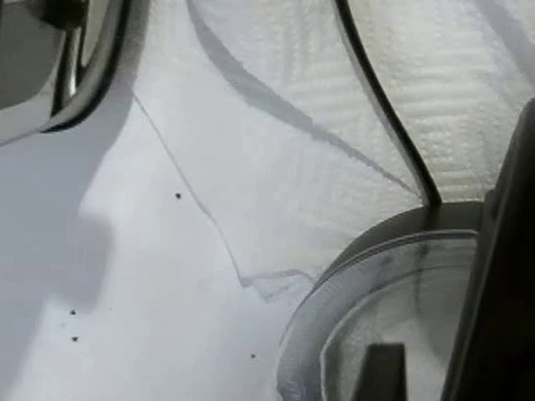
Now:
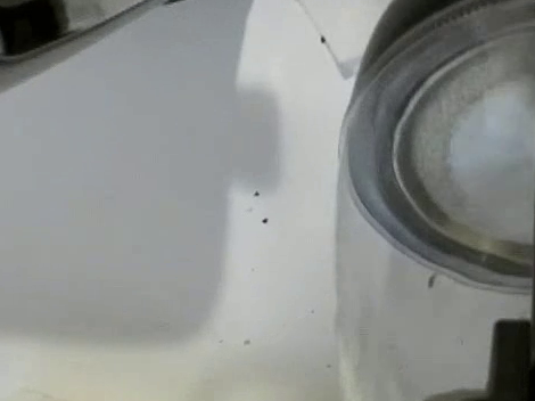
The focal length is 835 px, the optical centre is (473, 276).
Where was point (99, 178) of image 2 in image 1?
out of view
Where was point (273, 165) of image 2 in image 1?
[95, 288]
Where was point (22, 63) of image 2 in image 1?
out of view
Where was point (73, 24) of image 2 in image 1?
out of view
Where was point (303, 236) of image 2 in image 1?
[110, 361]
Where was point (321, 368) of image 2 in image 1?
out of view
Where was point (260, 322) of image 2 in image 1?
out of view
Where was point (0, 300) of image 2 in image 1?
out of view
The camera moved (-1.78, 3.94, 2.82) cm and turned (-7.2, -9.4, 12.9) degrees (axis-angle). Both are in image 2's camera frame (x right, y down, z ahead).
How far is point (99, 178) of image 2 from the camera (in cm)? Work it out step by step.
Match in image 1: out of view, so can't triangulate
Depth by eye ≈ 39.4 cm
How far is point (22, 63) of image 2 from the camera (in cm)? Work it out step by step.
Match in image 1: out of view, so can't triangulate
Depth by eye ≈ 20.2 cm
